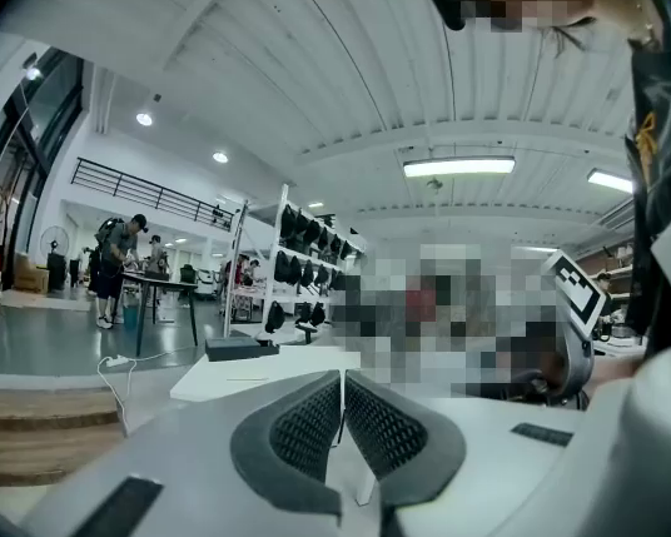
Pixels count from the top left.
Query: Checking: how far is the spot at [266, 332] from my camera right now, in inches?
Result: Approximately 57.2 inches
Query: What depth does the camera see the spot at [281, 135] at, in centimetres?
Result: Approximately 204.1 centimetres
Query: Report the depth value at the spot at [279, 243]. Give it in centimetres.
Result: Approximately 193.6 centimetres
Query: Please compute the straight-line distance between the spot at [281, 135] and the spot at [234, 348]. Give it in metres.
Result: Approximately 2.385 metres
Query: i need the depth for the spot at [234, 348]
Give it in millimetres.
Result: Approximately 770 millimetres
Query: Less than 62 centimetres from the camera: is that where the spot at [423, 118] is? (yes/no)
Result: No
